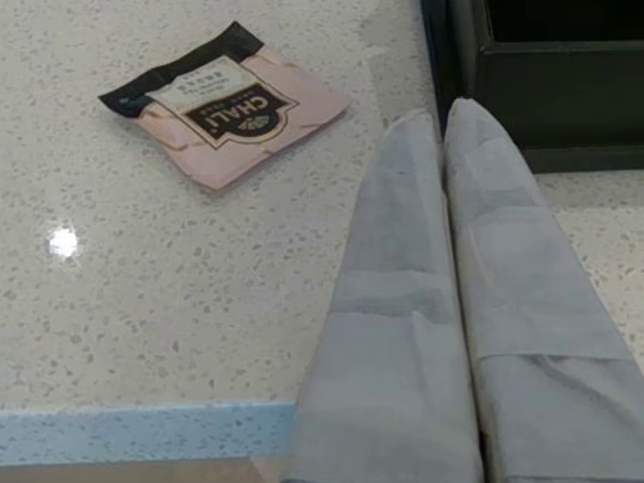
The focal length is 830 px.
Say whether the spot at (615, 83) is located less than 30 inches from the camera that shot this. yep
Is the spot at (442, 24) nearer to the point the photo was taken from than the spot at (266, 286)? nope
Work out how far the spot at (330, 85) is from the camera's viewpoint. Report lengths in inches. 15.9 inches
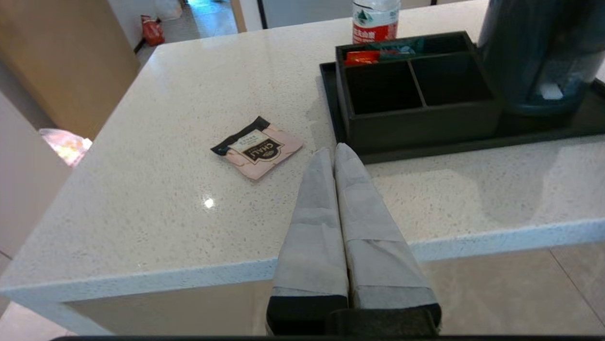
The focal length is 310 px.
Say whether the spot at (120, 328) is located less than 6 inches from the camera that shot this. nope
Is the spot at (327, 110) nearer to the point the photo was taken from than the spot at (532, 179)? nope
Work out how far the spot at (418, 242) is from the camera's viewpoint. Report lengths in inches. 11.4 inches
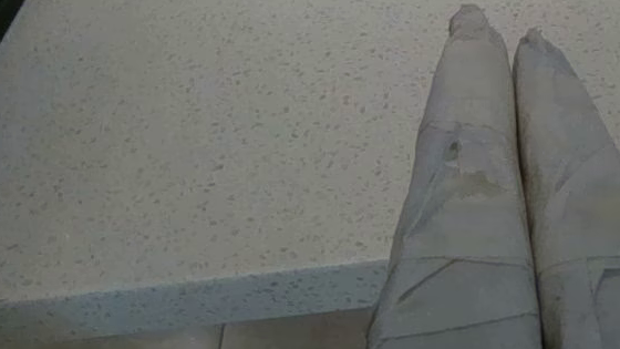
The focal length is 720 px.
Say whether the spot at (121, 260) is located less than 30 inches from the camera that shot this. yep
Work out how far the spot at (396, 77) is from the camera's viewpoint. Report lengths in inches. 15.5 inches
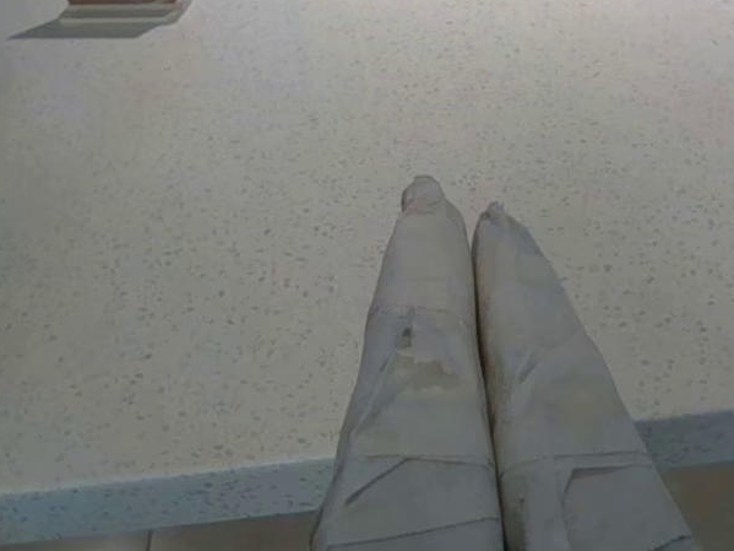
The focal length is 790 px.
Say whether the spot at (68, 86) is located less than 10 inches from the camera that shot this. nope
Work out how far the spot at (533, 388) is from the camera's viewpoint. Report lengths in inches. 3.9 inches
